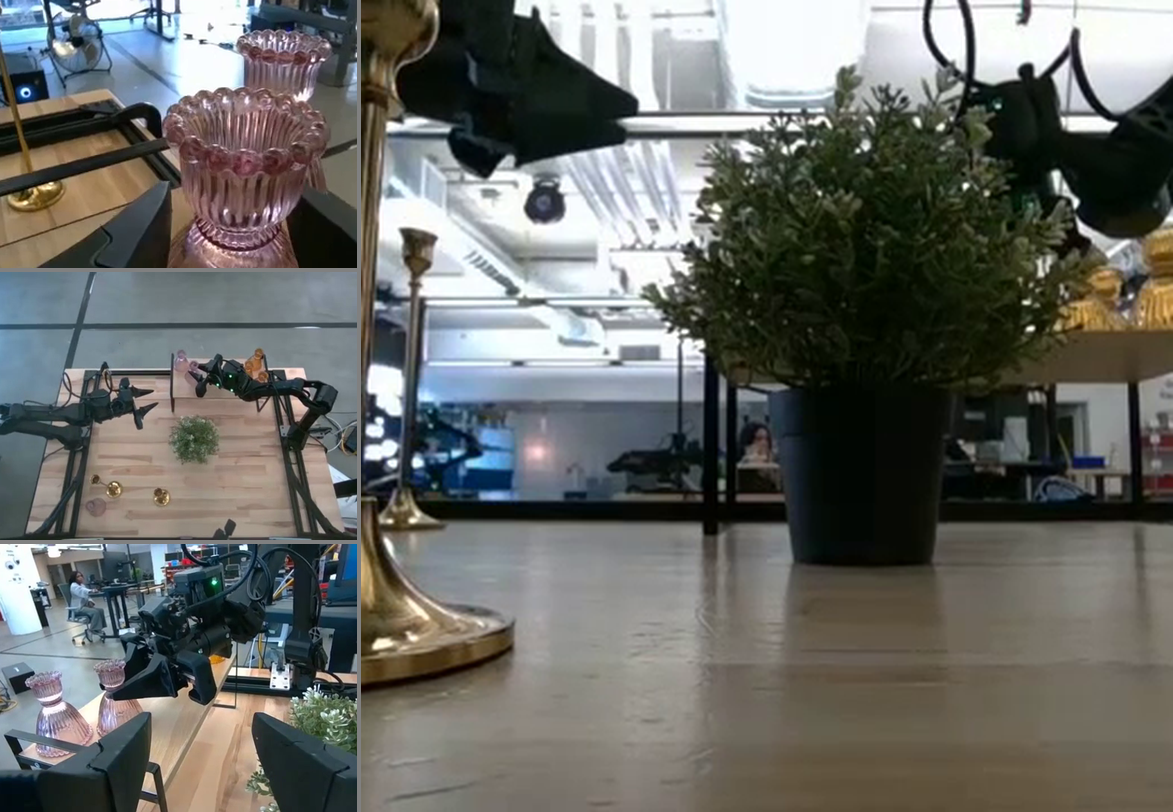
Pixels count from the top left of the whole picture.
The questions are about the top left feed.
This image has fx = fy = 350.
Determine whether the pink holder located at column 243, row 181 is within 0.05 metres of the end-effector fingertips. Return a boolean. true
